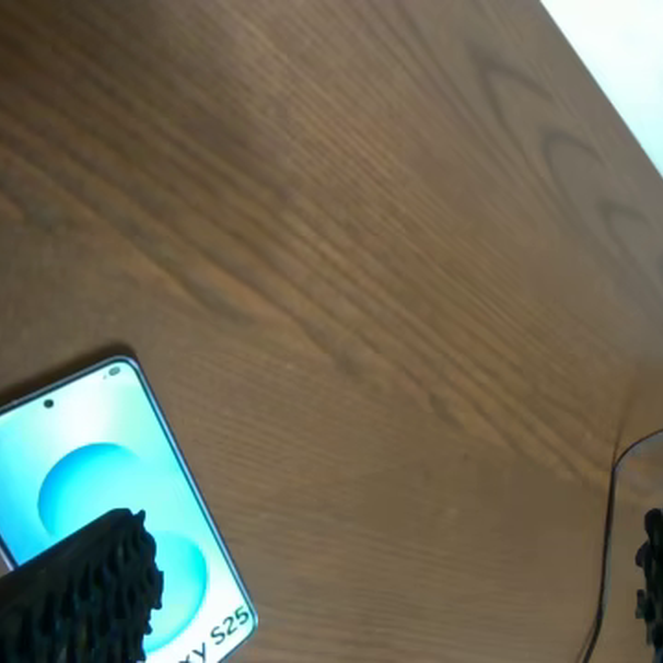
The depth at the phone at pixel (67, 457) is 225 millimetres.
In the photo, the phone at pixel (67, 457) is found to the left of the gripper.
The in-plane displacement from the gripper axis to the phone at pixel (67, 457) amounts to 129 millimetres left and 69 millimetres down.
